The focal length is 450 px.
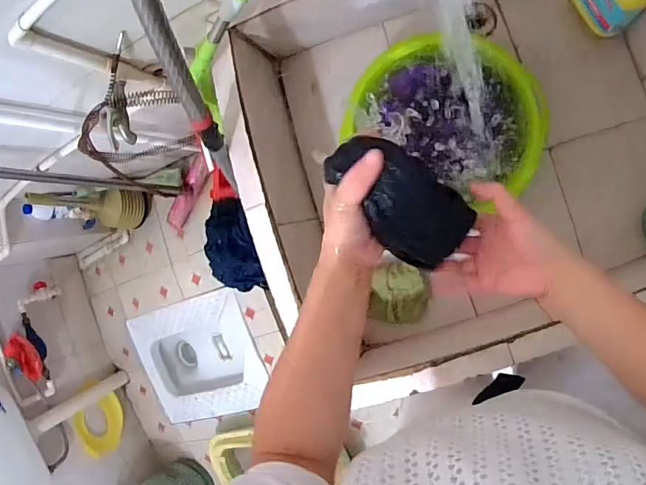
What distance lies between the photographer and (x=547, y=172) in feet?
2.138

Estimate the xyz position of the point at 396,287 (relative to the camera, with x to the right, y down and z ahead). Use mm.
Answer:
(115, 71, 709)

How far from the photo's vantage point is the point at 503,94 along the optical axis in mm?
554

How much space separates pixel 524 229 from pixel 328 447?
0.266 m

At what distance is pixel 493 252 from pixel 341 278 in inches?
5.71

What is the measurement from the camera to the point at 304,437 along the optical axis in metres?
0.372

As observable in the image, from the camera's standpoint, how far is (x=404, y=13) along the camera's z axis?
0.666 metres

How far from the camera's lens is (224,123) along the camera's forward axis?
615 millimetres

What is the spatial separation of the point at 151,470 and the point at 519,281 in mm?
1731

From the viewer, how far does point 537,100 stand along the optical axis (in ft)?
1.811

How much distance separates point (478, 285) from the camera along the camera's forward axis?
420 mm

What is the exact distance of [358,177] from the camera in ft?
1.176

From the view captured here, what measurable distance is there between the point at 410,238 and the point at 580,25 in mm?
534

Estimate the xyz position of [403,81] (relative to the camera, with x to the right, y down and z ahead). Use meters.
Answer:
(0.107, -0.228, 0.609)

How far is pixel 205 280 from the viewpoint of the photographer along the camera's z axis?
1379mm

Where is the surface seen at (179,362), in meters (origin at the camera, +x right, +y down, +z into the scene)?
(-0.572, 0.446, 1.634)

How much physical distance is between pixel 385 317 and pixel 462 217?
0.370 meters
